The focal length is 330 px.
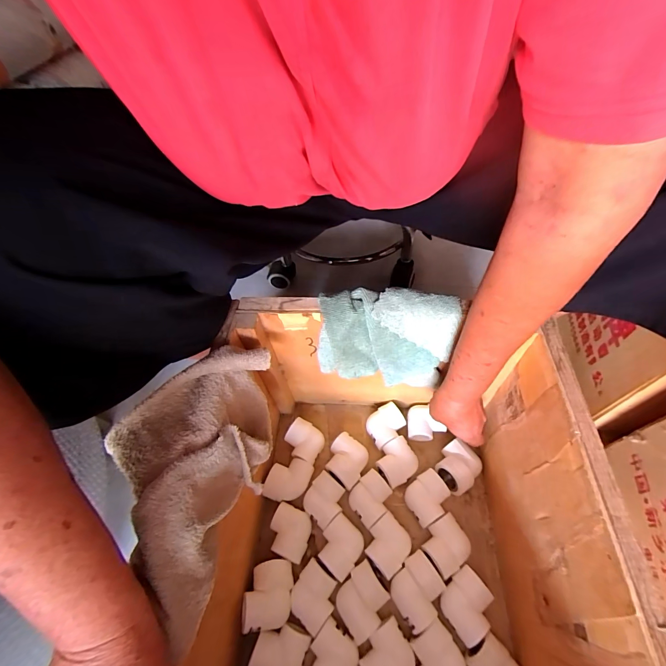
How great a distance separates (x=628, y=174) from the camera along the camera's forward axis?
16.7 cm

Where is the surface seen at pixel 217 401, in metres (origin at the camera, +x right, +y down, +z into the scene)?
(-0.108, 0.064, 0.310)

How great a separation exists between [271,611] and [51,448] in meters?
0.332

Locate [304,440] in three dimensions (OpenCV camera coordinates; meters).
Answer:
(-0.042, 0.160, 0.496)

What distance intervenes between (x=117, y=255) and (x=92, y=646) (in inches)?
8.24

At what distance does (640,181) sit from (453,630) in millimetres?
466

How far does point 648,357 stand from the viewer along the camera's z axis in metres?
0.375

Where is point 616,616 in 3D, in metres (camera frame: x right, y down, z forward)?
(0.188, 0.187, 0.220)

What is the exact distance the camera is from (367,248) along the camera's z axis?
0.830m

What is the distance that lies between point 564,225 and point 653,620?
9.64 inches

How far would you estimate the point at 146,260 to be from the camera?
19.7cm

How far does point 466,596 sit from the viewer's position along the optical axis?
38.4 cm

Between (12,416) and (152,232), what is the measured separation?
0.113 meters

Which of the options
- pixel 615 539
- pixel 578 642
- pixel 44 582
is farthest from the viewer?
pixel 578 642

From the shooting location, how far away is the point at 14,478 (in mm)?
155

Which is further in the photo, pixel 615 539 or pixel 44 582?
pixel 615 539

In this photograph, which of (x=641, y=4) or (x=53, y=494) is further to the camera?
(x=53, y=494)

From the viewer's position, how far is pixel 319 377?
48.4 cm

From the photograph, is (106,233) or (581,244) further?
(581,244)

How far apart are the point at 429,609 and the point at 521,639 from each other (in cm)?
9.7

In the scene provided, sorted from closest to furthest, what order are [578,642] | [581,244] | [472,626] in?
[581,244] → [578,642] → [472,626]

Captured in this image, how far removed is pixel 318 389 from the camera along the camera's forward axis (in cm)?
52.2

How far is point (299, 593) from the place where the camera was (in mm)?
400
